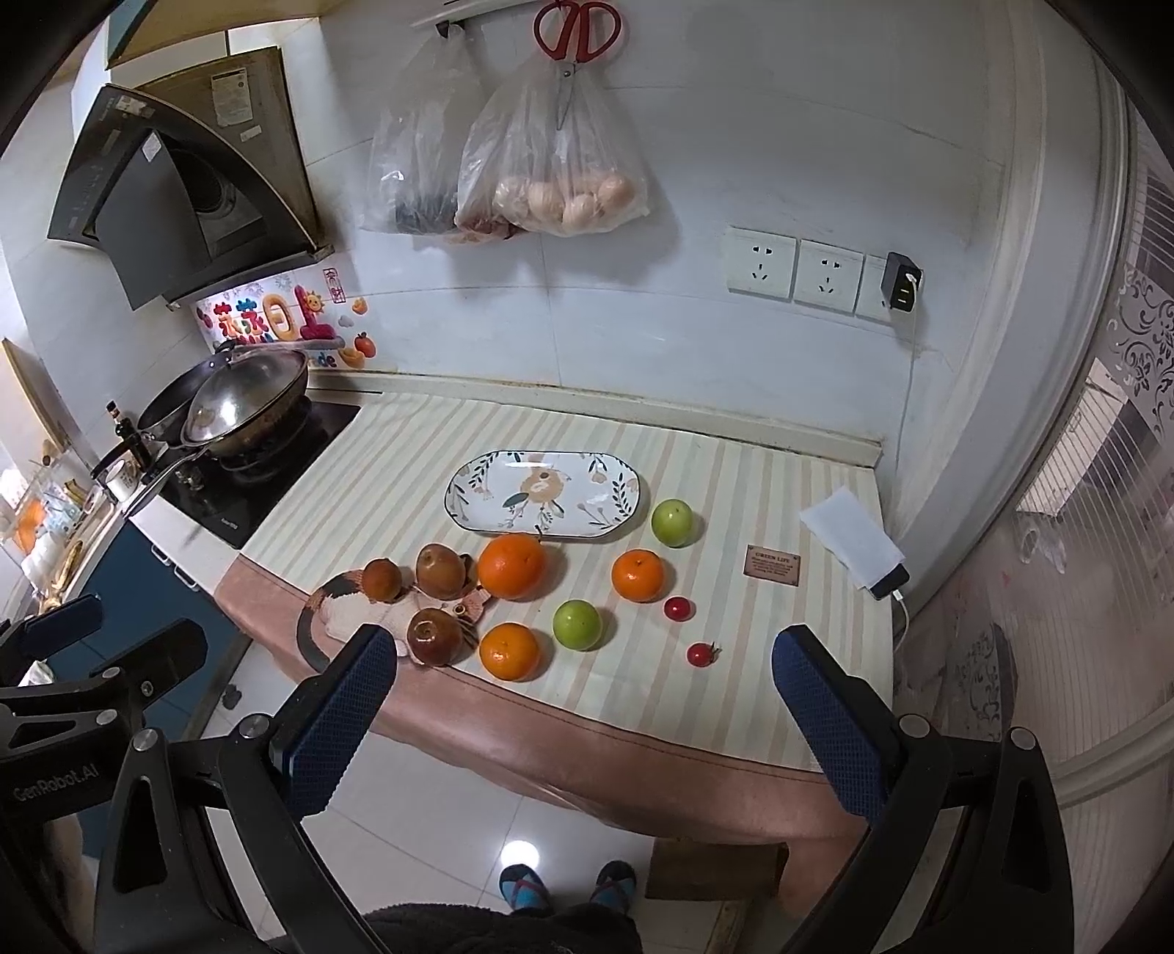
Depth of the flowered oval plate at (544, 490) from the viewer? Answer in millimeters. Approx. 658 mm
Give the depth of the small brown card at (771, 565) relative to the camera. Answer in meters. Approx. 0.545 m
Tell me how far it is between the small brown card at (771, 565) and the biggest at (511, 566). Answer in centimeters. Approx. 32.5 cm
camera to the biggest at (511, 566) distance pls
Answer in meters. Approx. 0.509 m
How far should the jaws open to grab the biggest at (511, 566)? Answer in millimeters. Approx. 81 mm
